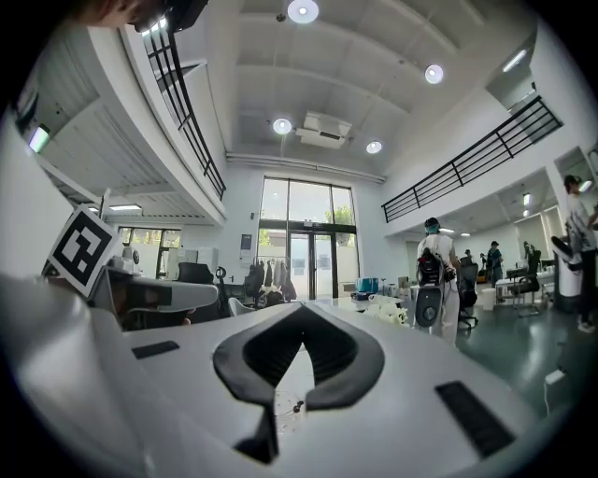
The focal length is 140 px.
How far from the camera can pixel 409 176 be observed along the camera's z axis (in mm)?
3941

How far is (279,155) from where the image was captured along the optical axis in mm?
4614

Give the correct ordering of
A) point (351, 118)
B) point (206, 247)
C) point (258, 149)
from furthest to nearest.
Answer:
point (258, 149)
point (351, 118)
point (206, 247)

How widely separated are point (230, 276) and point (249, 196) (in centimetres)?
254.8

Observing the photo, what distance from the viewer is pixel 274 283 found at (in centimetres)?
384.8

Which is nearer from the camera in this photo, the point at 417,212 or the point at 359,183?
the point at 417,212

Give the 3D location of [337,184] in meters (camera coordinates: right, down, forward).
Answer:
(1.395, -2.103, 5.397)

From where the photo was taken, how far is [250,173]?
4546mm

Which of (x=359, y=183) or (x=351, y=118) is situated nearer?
(x=351, y=118)

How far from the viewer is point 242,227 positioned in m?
4.04

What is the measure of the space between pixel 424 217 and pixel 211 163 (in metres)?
5.99

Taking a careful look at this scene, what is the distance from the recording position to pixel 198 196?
234.4 cm

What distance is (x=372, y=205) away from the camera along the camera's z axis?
17.120 ft

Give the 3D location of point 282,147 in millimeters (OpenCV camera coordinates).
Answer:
(-681, -3018, 4267)

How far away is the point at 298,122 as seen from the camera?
392.1cm

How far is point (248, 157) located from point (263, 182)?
3.339 ft

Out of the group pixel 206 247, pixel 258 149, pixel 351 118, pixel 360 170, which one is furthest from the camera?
pixel 360 170

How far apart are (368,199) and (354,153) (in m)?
2.00

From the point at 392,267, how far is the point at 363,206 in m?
2.58

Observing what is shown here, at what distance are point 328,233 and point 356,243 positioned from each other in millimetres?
1116

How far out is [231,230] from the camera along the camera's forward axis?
12.897 ft

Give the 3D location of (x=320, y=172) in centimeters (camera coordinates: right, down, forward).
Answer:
(64.5, -244.3, 505.8)
